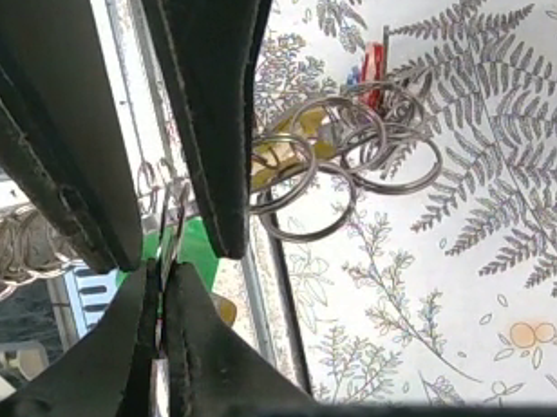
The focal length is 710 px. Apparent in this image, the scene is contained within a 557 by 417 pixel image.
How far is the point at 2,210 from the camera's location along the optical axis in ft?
1.345

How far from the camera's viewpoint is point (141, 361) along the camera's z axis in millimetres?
91

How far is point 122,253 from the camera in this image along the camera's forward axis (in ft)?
0.385

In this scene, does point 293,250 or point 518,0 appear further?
point 293,250

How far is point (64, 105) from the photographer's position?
0.318 feet

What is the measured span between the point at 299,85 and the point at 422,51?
60 millimetres

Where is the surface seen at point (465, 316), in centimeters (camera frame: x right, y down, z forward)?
(9.0, 5.3, 36.6)

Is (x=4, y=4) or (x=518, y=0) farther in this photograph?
(x=518, y=0)

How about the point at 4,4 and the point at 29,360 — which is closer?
the point at 4,4

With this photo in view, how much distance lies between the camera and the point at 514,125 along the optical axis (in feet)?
1.116

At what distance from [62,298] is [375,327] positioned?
183 mm

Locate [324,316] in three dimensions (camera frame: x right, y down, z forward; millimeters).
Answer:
(23, 57, 382)

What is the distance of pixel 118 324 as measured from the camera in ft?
0.341

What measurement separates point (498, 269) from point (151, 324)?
0.280 m

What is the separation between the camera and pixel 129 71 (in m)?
0.373

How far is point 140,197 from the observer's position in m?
0.396

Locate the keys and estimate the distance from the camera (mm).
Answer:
(299, 123), 357 mm

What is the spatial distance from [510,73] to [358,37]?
0.228 ft
